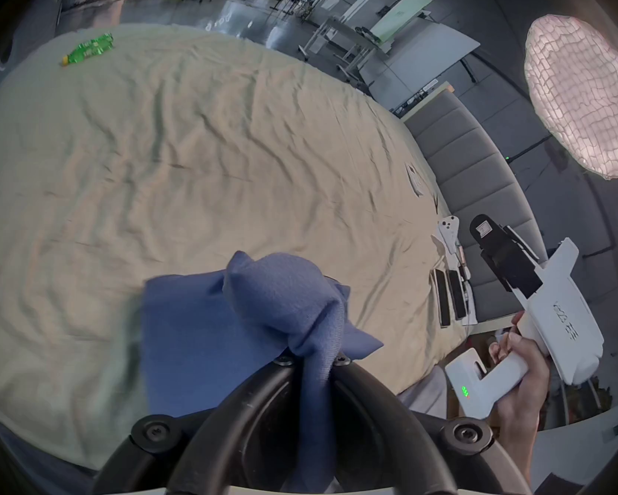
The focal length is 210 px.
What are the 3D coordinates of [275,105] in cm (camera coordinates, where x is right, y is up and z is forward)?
(-7.6, 32.3, 41.0)

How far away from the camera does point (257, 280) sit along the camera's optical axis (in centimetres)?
10.8

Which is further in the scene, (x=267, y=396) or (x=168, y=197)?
(x=168, y=197)

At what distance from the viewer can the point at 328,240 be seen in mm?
340

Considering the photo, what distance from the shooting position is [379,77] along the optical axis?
2.542 m

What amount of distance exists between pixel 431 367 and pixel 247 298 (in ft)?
1.546

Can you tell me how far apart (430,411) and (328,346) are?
0.426m

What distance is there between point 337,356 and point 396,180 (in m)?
0.608

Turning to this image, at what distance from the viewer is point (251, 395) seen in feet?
0.196

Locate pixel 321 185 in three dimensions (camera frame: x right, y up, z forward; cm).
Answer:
(2.4, 11.5, 38.3)

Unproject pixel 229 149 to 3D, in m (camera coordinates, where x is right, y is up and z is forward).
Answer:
(-0.124, 0.155, 0.297)

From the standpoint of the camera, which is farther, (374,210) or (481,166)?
(481,166)

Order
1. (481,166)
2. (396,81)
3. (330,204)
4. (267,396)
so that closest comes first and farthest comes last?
(267,396) → (330,204) → (481,166) → (396,81)

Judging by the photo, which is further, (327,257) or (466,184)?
(466,184)

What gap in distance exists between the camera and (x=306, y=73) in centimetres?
60.3

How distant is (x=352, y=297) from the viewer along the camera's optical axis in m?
0.325

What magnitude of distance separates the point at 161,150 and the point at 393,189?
1.801ft

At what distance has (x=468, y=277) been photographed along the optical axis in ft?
2.104

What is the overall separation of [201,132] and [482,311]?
101.1 centimetres

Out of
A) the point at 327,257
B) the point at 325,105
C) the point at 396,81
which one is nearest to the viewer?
the point at 327,257

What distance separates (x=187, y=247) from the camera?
0.215 m

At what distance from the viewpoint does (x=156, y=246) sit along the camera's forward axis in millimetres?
194

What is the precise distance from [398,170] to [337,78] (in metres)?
2.717
